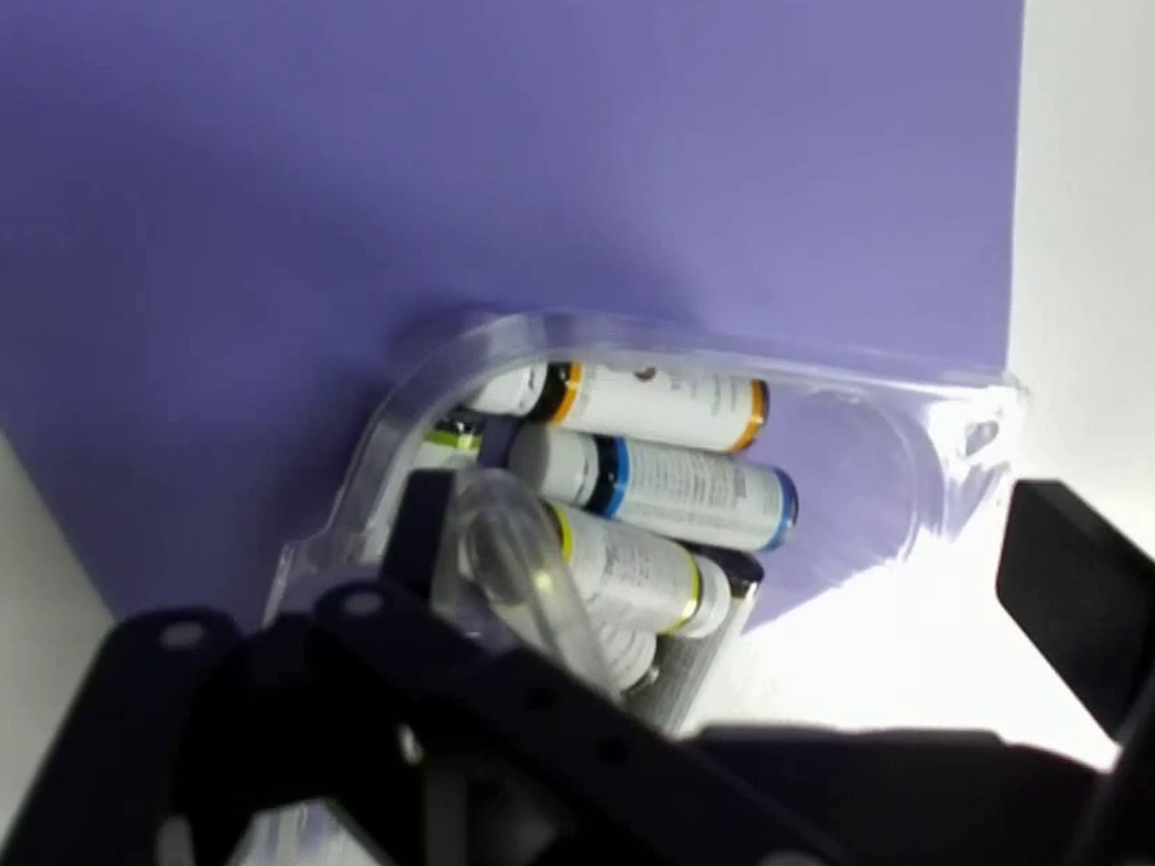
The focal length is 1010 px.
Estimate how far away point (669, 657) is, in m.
0.23
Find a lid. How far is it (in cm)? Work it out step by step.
Location: (551, 460)
Endpoints: (510, 453), (596, 473)
Span in the image = sqrt((596 - 510)^2 + (473 - 453)^2) = 88 px
Real span: about 2.0 cm
Distance from the camera = focal length * real span / span in the image = 1010 * 2.0 / 88 = 23.0 cm
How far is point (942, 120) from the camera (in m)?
0.26
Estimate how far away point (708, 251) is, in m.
0.25
